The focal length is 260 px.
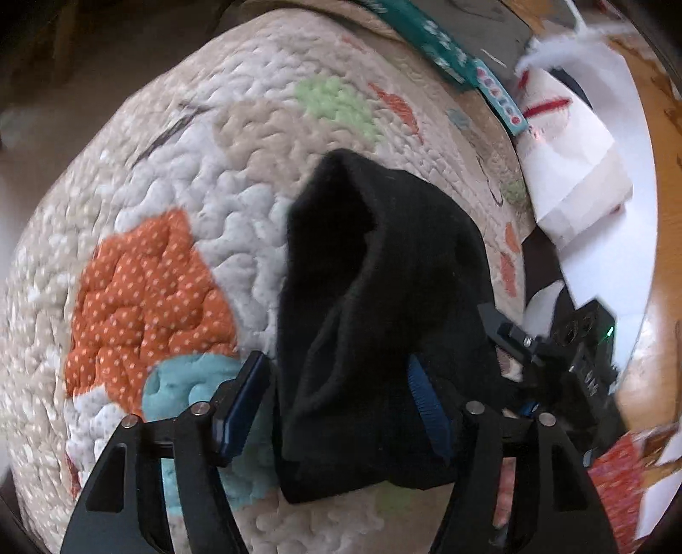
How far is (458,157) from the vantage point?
1.155 ft

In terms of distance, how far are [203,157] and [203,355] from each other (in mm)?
102

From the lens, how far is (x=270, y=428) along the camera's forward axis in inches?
4.31

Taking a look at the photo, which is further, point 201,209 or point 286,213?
point 286,213

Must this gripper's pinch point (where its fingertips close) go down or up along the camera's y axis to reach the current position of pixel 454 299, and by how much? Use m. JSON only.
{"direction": "up", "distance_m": 0.028}

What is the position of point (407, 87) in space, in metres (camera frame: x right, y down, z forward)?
(0.106, -0.306, 0.308)

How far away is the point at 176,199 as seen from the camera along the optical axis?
4.17 inches

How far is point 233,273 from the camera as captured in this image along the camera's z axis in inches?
4.56

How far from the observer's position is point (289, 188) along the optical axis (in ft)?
0.47

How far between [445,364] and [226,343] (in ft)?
0.33

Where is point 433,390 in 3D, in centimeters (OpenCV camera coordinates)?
(3.3, 3.7, 8.3)

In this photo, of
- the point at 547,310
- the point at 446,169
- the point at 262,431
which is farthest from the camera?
the point at 547,310

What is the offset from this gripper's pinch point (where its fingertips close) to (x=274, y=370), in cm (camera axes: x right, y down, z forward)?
(-3.0, 0.6, -1.3)

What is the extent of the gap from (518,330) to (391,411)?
0.09m

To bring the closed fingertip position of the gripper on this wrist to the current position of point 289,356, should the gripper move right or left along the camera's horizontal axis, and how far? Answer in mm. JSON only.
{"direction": "left", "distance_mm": 22}

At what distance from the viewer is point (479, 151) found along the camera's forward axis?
0.47m

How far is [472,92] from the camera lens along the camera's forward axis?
0.39m

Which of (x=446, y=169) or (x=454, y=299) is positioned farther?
(x=446, y=169)

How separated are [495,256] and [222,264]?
0.40 metres

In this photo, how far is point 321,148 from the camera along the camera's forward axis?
0.17m

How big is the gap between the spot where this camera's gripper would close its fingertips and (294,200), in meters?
0.09

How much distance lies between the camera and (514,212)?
0.56 meters

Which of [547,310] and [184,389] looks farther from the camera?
[547,310]

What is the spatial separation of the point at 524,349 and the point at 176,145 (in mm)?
230

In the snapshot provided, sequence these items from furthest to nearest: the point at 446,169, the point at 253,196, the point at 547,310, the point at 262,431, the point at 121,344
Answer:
the point at 547,310
the point at 446,169
the point at 253,196
the point at 262,431
the point at 121,344

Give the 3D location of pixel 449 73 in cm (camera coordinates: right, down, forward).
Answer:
(20.4, -39.2, 32.9)

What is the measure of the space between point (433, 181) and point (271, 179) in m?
0.21
